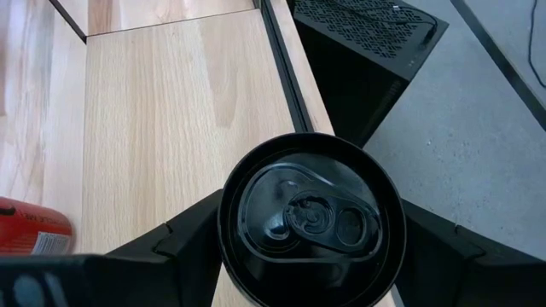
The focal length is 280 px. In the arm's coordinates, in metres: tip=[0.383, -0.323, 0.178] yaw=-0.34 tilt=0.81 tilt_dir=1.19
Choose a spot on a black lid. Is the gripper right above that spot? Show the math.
Black lid: pixel (311, 226)
Spot straight below the gripper: (302, 201)
Offset right in the picture ≈ -0.003 m
Offset up in the picture ≈ -0.017 m
Picture right, in the arm's axes = (cos(yaw), sin(yaw)) = (cos(-0.34), sin(-0.34)) = (0.943, -0.333)
Picture up, in the arm's axes = (-sin(yaw), cos(yaw)) = (0.333, 0.943)
Move = offset right · picture right + offset up · picture up = -0.003 · (0.943, -0.333) + (-0.017) · (0.333, 0.943) = (-0.008, -0.015) m
New position = tip + move = (0.383, -0.323) + (-0.008, -0.015) = (0.375, -0.338) m
Distance to move = √((-0.008)² + (-0.015)²) = 0.017 m
Lined up (within 0.02 m)? 0.017 < 0.02, so yes
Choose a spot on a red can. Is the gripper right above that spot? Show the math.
Red can: pixel (35, 227)
Spot straight below the gripper: (302, 201)
Offset right in the picture ≈ -0.196 m
Offset up in the picture ≈ 0.010 m (as if seen from straight overhead; perspective puts the point's pixel below the landing spot)
Picture right, in the arm's axes = (cos(yaw), sin(yaw)) = (cos(-0.34), sin(-0.34)) = (0.943, -0.333)
Picture up, in the arm's axes = (-sin(yaw), cos(yaw)) = (0.333, 0.943)
Move = offset right · picture right + offset up · picture up = -0.196 · (0.943, -0.333) + 0.010 · (0.333, 0.943) = (-0.181, 0.075) m
New position = tip + move = (0.383, -0.323) + (-0.181, 0.075) = (0.202, -0.248) m
Distance to move = √((-0.181)² + 0.075²) = 0.196 m
Lined up (within 0.02 m)? 0.196 ≥ 0.02, so no
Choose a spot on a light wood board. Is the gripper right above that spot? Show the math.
Light wood board: pixel (43, 48)
Spot straight below the gripper: (302, 201)
Offset right in the picture ≈ -0.306 m
Offset up in the picture ≈ 0.245 m
Picture right, in the arm's axes = (cos(yaw), sin(yaw)) = (cos(-0.34), sin(-0.34)) = (0.943, -0.333)
Picture up, in the arm's axes = (-sin(yaw), cos(yaw)) = (0.333, 0.943)
Move = offset right · picture right + offset up · picture up = -0.306 · (0.943, -0.333) + 0.245 · (0.333, 0.943) = (-0.207, 0.333) m
New position = tip + move = (0.383, -0.323) + (-0.207, 0.333) = (0.176, 0.010) m
Distance to move = √((-0.207)² + 0.333²) = 0.392 m
Lined up (within 0.02 m)? 0.392 ≥ 0.02, so no
